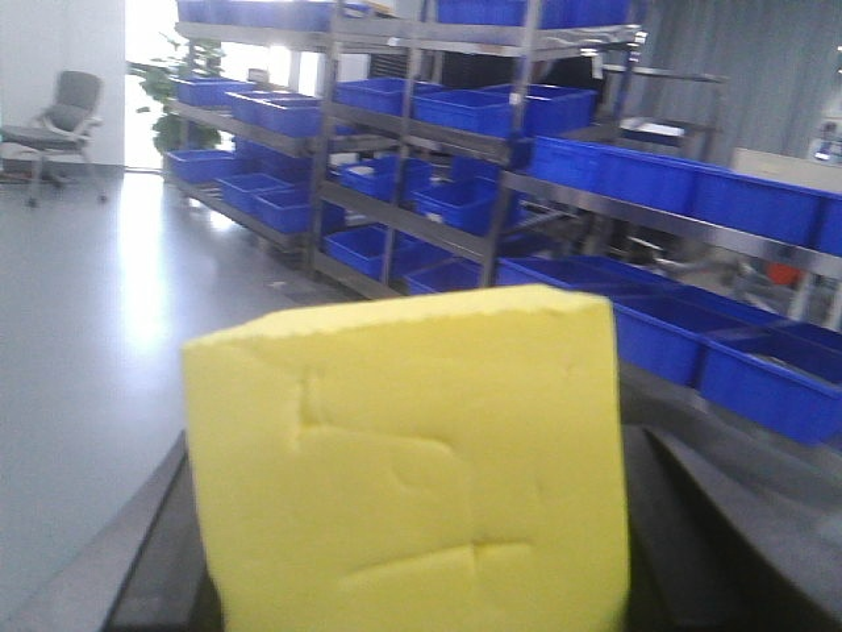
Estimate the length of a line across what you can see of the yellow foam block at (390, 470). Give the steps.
Real span ≈ 5.3 cm
Opposite edges: (194, 484), (621, 455)
Span in the image = sqrt((621 - 194)^2 + (484 - 455)^2) = 428 px
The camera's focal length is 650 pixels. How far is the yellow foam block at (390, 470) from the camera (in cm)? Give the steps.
Depth = focal length * real span / span in the image = 650 * 5.3 / 428 = 8.0 cm
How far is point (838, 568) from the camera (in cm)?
9.8
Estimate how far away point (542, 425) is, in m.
0.080
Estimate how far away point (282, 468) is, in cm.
7.6
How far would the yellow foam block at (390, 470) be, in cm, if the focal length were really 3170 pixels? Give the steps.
Depth = focal length * real span / span in the image = 3170 * 5.3 / 428 = 39.3 cm
